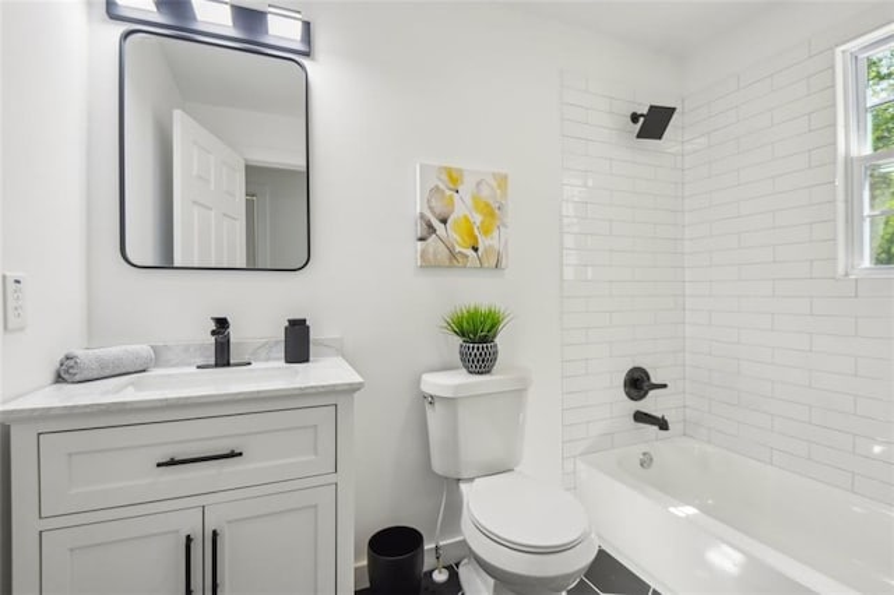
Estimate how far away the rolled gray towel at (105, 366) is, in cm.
130.1
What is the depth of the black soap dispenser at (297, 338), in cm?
158.5
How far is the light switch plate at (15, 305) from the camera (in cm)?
106.1
